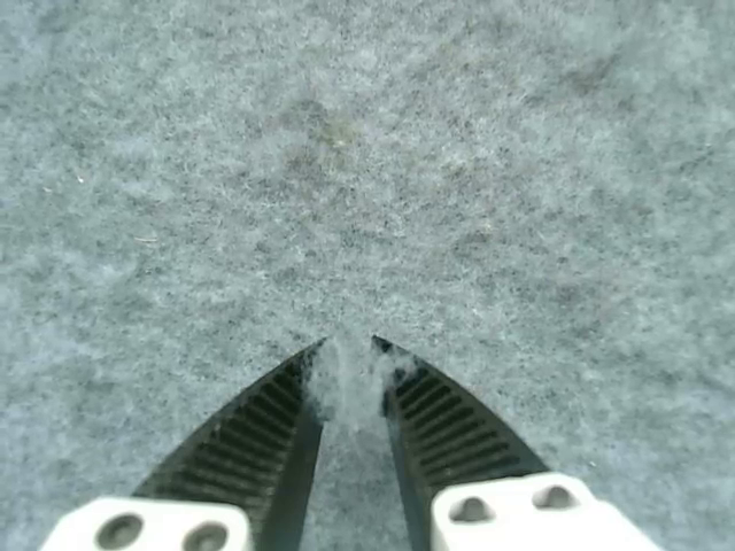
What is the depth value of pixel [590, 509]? Maybe 7.3 centimeters.
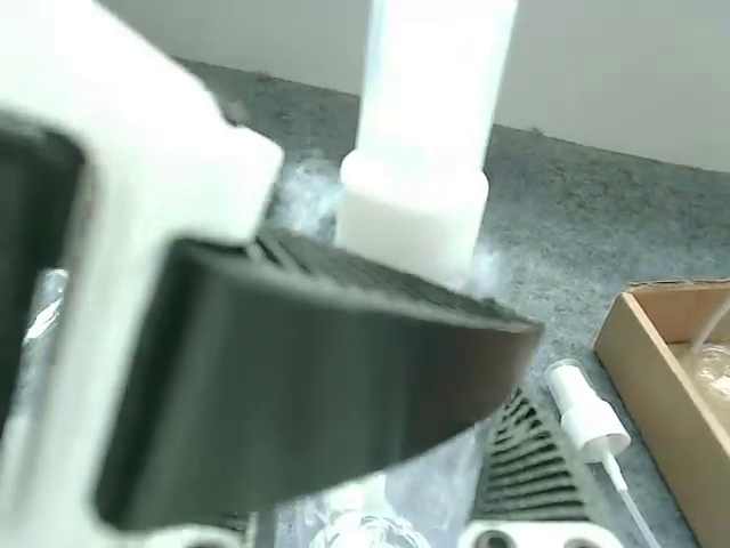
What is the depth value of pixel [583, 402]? Maybe 21.8 centimeters.
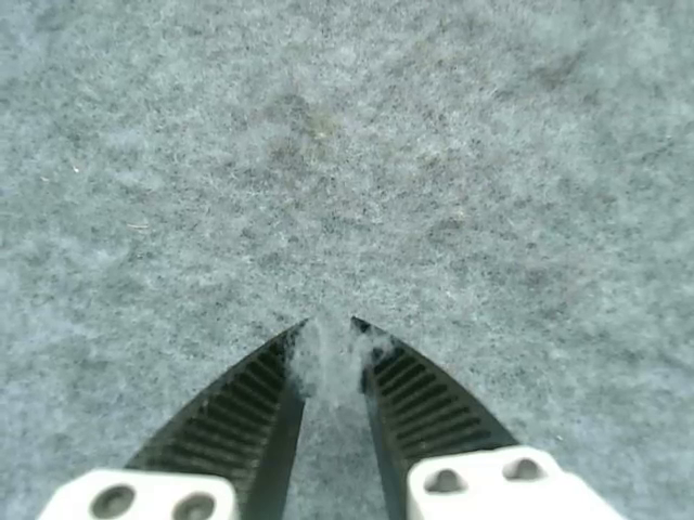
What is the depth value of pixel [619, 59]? Maybe 14.1 centimeters.
